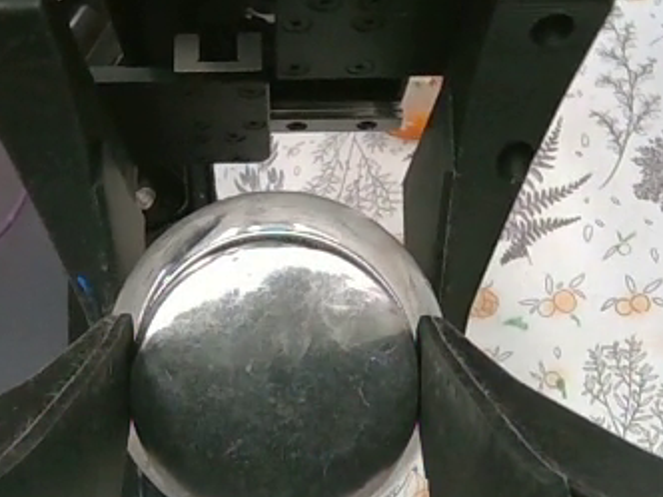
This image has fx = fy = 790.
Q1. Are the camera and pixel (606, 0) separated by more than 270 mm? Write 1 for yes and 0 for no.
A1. 0

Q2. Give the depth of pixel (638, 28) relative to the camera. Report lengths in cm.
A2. ~47.7 cm

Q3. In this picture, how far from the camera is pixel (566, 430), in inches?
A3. ~3.6 in

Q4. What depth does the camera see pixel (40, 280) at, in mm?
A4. ~584 mm

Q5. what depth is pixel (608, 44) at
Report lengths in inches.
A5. ~18.9 in

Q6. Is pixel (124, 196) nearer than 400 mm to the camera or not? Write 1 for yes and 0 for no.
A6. 1

